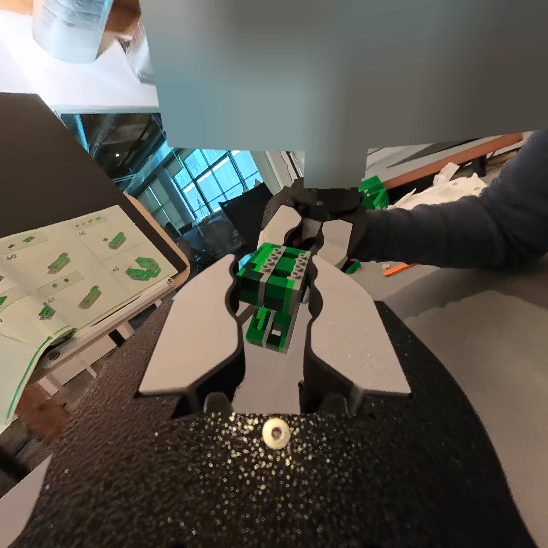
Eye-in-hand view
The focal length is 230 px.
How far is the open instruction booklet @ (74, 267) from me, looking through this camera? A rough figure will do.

About 0.37 m.

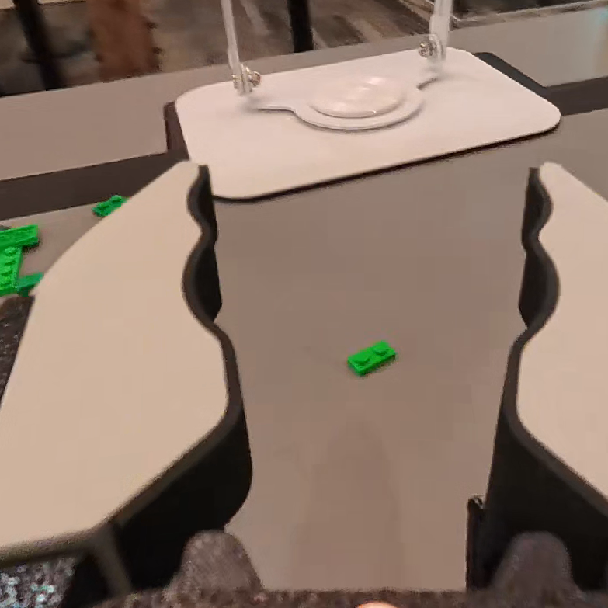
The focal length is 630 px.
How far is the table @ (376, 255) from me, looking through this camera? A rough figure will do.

About 0.28 m.

